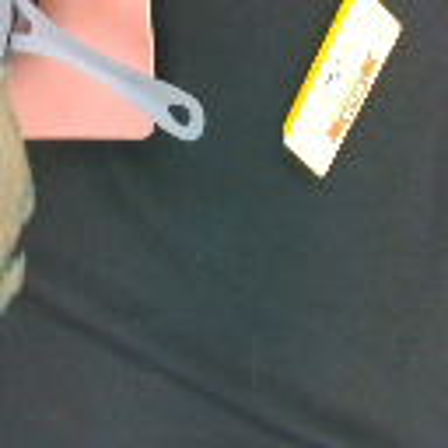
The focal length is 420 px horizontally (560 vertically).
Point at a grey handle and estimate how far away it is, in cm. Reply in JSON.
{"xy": [124, 89], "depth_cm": 20.5}
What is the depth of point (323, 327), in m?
0.341
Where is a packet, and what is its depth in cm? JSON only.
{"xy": [341, 85], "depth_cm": 27.1}
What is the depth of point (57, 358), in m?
0.343
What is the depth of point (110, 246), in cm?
31.3
